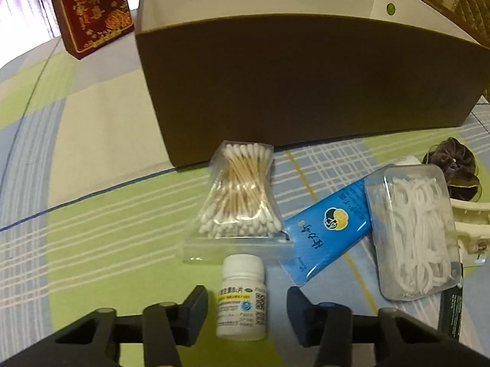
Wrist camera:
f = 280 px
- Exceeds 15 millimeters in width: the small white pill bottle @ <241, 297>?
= Yes
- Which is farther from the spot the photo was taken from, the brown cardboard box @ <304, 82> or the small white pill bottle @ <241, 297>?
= brown cardboard box
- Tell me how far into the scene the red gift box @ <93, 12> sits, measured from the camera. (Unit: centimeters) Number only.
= 27.0
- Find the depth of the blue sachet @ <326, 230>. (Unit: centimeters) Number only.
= 18.9
